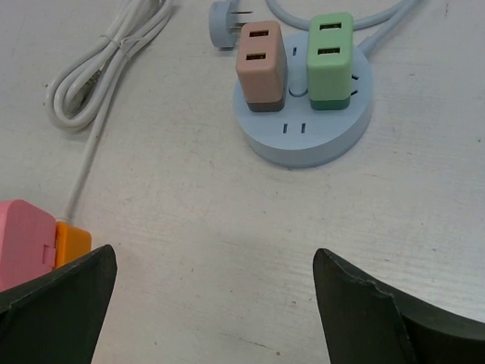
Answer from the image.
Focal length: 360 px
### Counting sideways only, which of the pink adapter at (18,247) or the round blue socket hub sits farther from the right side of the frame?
The pink adapter.

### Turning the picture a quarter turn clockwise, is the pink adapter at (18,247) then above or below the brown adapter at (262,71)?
Above.

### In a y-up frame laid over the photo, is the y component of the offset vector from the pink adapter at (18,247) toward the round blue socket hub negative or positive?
Positive.

